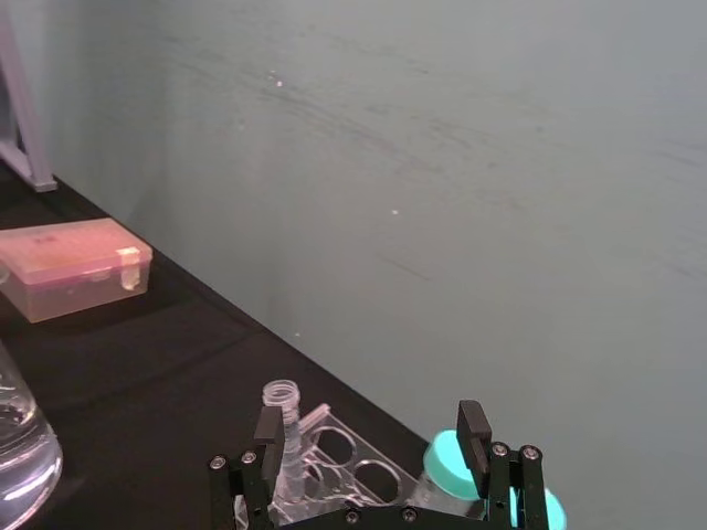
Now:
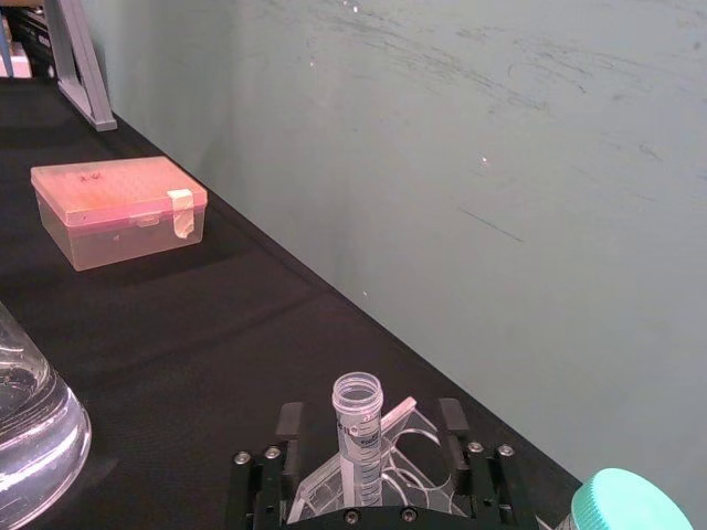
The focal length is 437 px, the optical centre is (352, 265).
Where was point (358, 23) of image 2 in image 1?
[282, 96]
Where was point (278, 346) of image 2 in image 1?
[220, 378]
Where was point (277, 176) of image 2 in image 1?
[210, 227]
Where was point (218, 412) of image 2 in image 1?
[170, 434]
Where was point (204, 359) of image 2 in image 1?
[156, 392]
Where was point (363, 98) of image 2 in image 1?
[289, 159]
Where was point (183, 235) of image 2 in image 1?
[130, 287]
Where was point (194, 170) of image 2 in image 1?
[129, 224]
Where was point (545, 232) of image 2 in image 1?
[447, 272]
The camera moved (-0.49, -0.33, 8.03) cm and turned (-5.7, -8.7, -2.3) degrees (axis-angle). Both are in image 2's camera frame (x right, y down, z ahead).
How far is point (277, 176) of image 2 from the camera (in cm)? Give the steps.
Same point in image 1: (210, 227)
Lens distortion: small
Without the rotation = (210, 227) rotated by (5.7, 8.7, 2.3) degrees = (281, 181)
Disparity in y = 181 - 176 = 5 px, too small to triangulate
Depth by eye ≈ 96.2 cm
